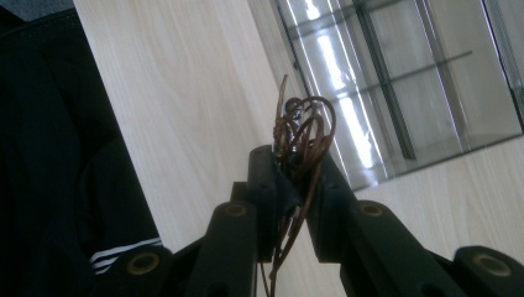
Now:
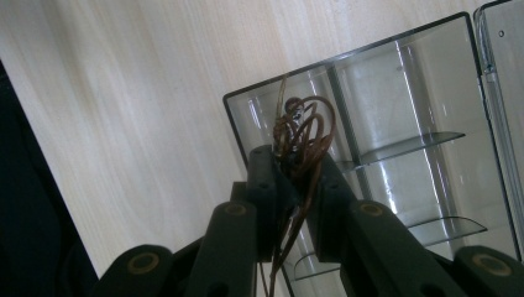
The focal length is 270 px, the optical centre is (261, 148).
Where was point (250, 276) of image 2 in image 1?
on the gripper
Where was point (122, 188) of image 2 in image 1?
[156, 62]
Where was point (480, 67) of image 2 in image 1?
out of view
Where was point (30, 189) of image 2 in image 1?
[57, 116]
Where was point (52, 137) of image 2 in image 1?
[94, 20]
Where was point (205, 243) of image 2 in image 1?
on the gripper
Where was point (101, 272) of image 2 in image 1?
[134, 149]
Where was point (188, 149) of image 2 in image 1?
[215, 20]
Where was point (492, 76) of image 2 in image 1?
out of view
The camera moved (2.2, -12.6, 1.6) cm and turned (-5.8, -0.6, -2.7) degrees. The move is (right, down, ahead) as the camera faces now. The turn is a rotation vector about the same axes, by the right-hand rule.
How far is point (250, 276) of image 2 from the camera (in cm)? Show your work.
Match in image 1: it moves with the camera, so can't triangulate
Depth by eye ≈ 5.0 cm
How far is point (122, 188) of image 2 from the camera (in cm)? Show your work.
Match in image 1: (156, 62)
Lens distortion: small
Without the rotation = (156, 62) rotated by (5.8, 0.6, 2.7) degrees = (160, 26)
Parallax in y = 26 − 188 = -162 px
Pixels from centre = 26 − 148 = -122 px
Depth = (focal length × move down − pixels from centre × move ahead) ÷ parallax = (270 × (-12.6) − (-122) × 1.6) ÷ (-162) = (-3402 − (-195.2)) ÷ (-162) = -3206.8 ÷ (-162) = 19.8 cm
